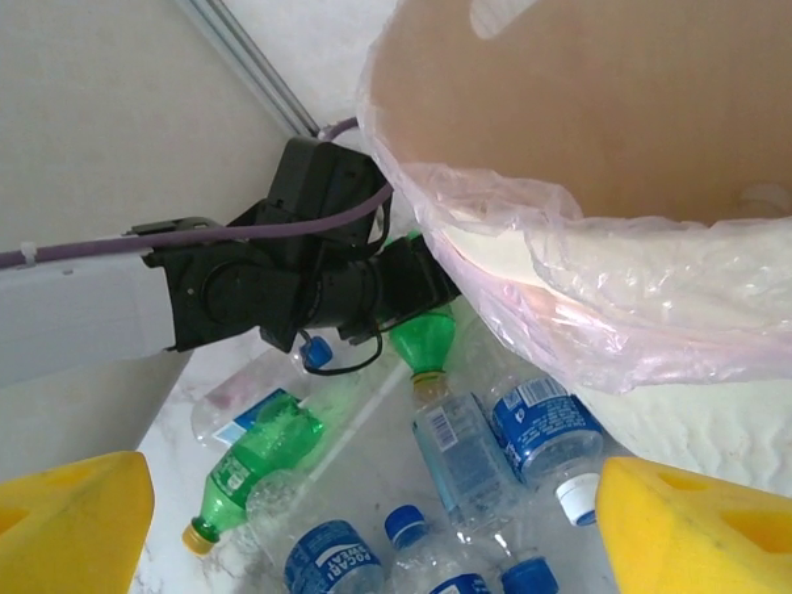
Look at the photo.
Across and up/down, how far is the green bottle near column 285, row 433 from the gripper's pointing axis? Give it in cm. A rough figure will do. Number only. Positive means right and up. (-8, -25)
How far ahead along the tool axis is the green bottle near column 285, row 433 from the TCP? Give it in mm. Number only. 307
